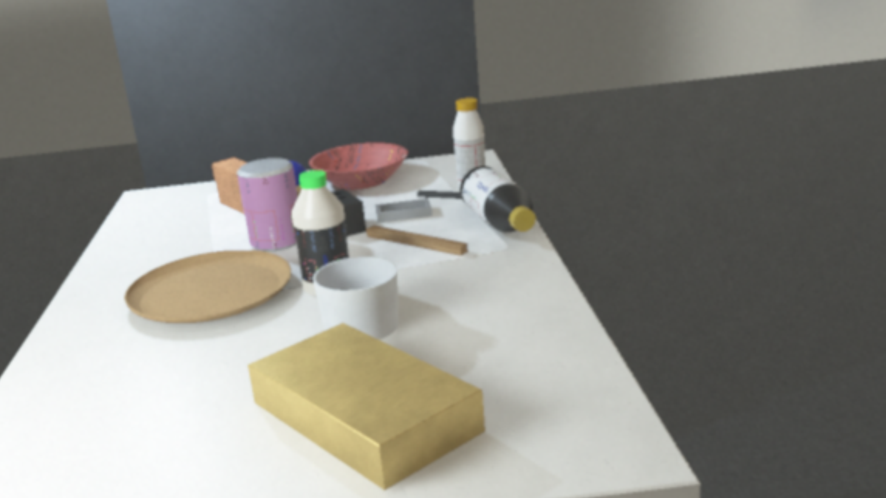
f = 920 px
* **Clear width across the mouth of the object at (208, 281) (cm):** 20
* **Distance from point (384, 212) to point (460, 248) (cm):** 18
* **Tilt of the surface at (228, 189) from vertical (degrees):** 0
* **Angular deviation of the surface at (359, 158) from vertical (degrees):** 43
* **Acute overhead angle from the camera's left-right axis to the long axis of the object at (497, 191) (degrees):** 71
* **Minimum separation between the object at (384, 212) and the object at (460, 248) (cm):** 4
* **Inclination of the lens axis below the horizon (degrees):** 22
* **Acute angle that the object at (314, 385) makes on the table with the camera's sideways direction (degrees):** 48
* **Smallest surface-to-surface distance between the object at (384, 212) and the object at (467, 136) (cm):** 8
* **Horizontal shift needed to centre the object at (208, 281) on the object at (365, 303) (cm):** 23
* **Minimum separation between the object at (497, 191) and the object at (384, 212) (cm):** 4
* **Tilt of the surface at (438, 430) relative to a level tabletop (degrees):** 90
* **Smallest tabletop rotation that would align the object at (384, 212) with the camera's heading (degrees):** 84
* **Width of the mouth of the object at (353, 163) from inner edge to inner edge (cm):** 15
